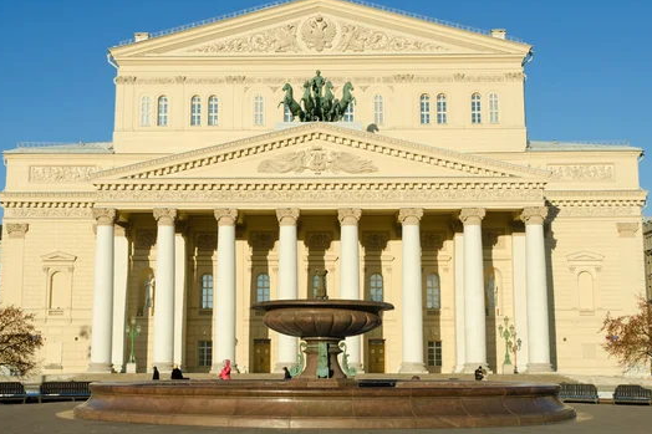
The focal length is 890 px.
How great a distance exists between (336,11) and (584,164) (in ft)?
60.7

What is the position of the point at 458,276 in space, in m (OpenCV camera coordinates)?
(7.60, 3.43, 51.11)

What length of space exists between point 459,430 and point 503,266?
3705 centimetres

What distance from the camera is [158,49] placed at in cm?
5789

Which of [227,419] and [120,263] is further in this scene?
[120,263]

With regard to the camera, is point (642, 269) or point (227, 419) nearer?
point (227, 419)

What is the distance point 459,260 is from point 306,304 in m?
30.6

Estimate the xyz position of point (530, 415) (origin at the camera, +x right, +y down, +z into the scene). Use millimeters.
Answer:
(4320, 4202, 18781)

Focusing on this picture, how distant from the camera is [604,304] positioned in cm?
5283

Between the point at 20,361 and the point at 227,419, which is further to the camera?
the point at 20,361

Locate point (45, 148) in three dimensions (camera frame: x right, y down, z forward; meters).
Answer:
(-17.73, -4.32, 56.10)

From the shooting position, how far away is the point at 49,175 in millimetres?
54678

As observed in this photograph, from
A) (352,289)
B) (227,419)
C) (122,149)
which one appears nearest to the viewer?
(227,419)

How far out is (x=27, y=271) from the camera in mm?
53949

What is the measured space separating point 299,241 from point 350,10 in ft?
51.4

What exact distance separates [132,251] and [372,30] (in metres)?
21.0

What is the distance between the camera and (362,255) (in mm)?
53472

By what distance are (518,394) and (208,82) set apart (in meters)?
42.2

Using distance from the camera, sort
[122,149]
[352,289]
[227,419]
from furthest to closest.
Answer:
[122,149] → [352,289] → [227,419]

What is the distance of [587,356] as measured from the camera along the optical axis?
5232 centimetres

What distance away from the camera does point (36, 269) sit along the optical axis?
54.0 meters

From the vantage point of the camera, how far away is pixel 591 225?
5366 centimetres

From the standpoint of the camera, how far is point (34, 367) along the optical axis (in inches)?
2040
